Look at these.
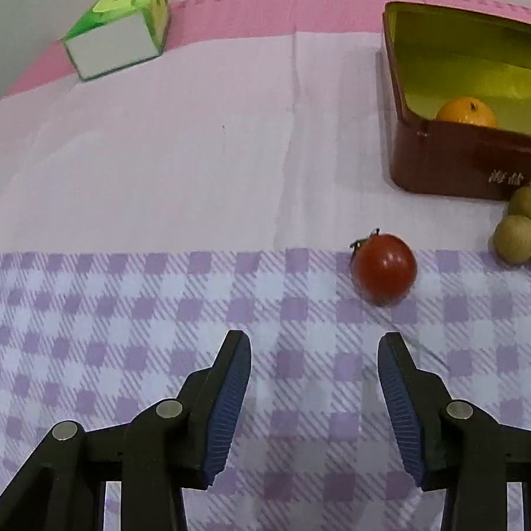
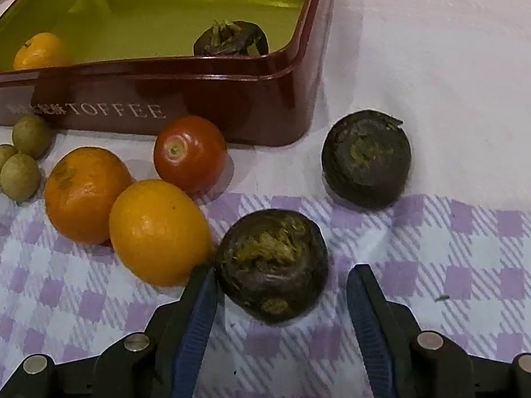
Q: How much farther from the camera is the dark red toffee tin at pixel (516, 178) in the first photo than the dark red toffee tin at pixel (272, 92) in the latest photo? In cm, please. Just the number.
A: 4.8
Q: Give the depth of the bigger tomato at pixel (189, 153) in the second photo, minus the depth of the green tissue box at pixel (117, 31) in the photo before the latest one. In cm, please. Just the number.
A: -14.5
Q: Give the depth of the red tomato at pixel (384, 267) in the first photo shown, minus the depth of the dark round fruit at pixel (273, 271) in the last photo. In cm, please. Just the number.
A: 4.3
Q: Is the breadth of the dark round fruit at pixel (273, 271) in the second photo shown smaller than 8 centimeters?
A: Yes
